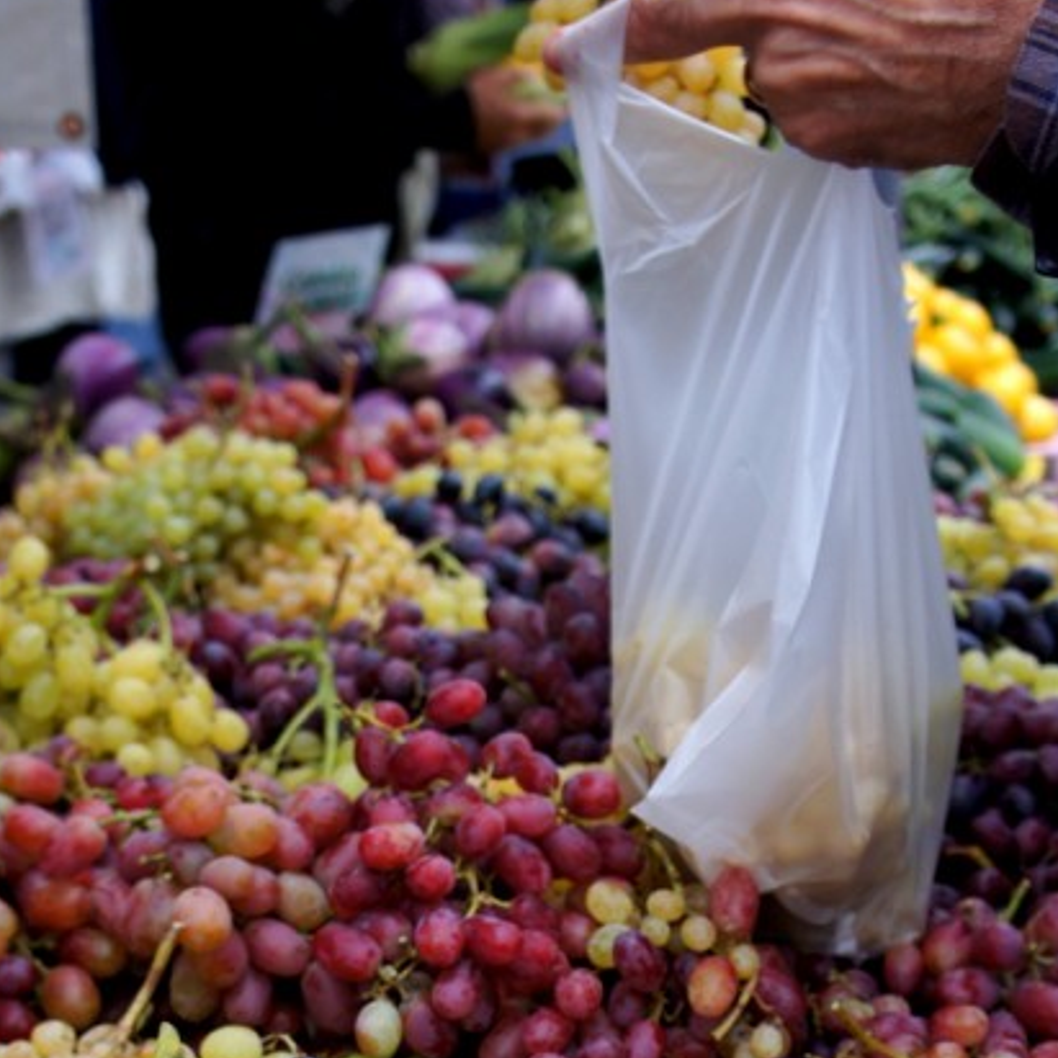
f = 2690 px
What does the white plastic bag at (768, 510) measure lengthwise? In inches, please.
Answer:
about 15.4 in
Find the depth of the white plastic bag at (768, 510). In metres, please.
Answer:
about 1.068 m
